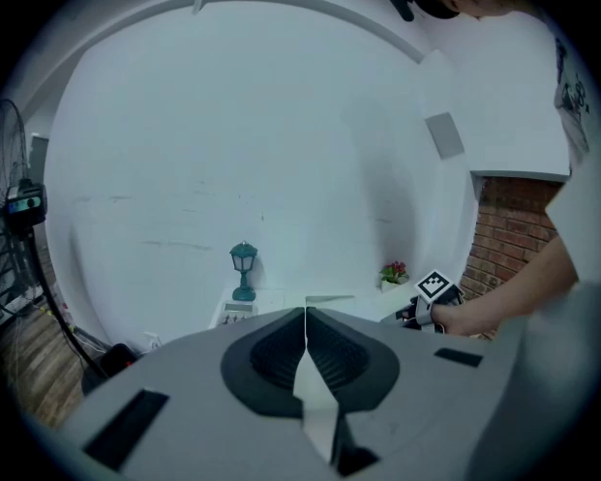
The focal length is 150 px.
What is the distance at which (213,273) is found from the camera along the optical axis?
453mm

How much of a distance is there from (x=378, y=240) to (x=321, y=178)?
1.131 ft

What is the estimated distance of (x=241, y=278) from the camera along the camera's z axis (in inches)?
16.78

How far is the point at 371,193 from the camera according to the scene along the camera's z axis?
0.51m

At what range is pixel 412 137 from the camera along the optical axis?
1.608 ft

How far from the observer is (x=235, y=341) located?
62 mm

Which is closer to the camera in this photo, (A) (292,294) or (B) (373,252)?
(A) (292,294)

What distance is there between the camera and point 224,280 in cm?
46.6

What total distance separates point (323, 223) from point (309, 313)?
1.375ft

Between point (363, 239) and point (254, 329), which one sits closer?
point (254, 329)

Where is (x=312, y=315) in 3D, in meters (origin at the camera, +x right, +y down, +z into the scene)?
(0.008, 0.052, 0.096)

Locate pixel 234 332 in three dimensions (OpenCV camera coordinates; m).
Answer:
(-0.037, 0.052, 0.070)

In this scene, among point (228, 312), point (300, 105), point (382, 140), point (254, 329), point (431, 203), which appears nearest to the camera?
point (254, 329)

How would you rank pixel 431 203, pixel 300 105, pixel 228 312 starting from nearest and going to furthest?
1. pixel 228 312
2. pixel 300 105
3. pixel 431 203

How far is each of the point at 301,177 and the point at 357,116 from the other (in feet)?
1.11

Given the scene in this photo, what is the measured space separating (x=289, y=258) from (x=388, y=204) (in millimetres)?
452

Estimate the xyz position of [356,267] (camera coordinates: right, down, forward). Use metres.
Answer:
(0.229, 0.111, 0.569)

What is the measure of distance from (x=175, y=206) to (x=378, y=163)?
0.74 m

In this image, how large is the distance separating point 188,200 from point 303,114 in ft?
1.53

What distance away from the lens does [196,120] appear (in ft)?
1.07

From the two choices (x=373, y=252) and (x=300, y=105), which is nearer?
(x=300, y=105)

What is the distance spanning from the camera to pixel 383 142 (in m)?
0.47

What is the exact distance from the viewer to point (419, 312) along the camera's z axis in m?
0.22
